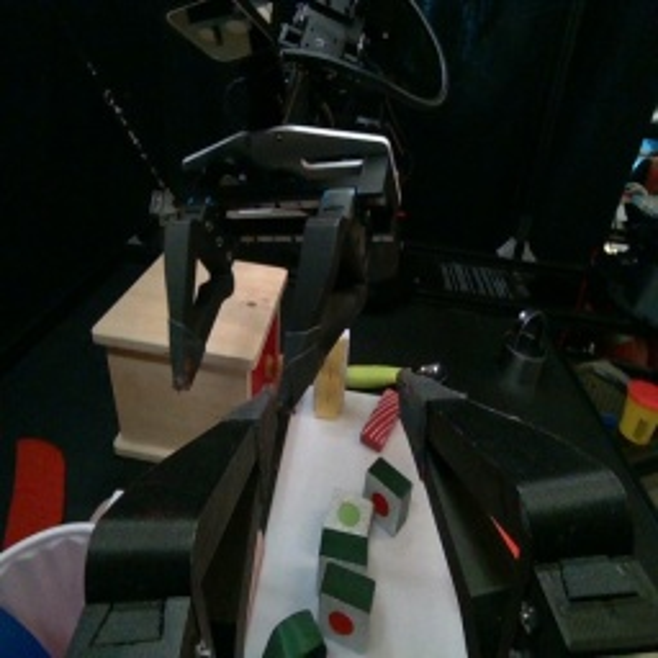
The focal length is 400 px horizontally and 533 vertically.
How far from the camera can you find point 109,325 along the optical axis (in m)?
0.34

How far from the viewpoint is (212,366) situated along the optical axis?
342 mm

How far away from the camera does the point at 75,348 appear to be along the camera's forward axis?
0.51 metres

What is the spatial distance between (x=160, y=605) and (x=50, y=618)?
21.8 centimetres

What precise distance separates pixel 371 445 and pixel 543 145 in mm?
578

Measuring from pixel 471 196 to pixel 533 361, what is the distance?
0.35 m

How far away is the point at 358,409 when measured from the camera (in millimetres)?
468

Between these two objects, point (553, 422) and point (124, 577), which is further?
point (553, 422)

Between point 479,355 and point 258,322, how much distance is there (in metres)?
0.35

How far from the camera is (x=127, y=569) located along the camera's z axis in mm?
69

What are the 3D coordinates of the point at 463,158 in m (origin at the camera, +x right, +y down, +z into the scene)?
(0.258, -0.250, 0.769)

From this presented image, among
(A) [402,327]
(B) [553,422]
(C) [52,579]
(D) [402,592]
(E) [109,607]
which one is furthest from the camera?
(A) [402,327]

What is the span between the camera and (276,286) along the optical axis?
0.40 metres

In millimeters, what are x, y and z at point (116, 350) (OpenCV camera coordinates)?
(-184, 12, 347)

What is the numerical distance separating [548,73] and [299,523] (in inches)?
28.07

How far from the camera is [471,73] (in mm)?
720

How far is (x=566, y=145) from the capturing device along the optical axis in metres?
0.74

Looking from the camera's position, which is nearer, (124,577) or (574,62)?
(124,577)

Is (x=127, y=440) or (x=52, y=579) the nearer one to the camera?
(x=52, y=579)

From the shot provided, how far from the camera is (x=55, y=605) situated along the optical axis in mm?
224

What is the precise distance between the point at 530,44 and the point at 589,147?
0.592 feet

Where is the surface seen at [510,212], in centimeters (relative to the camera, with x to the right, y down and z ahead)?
(35.6, -17.7, 79.0)

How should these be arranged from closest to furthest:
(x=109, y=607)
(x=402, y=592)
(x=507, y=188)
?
(x=109, y=607) → (x=402, y=592) → (x=507, y=188)
